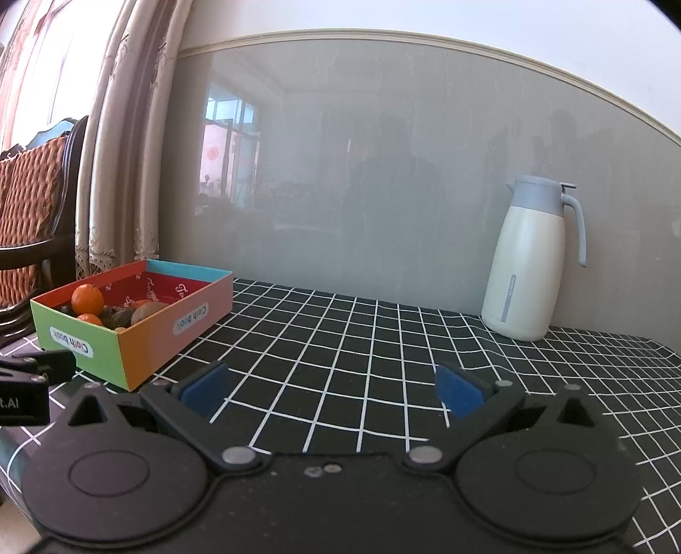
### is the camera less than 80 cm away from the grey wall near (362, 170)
yes

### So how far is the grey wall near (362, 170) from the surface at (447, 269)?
The distance is about 23.9 cm.

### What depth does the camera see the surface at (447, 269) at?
Estimated at 55.7 cm.

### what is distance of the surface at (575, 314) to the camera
Roughly 52.2 cm from the viewpoint.

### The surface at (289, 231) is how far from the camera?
59.2 cm, roughly.

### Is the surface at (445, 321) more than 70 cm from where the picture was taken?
no

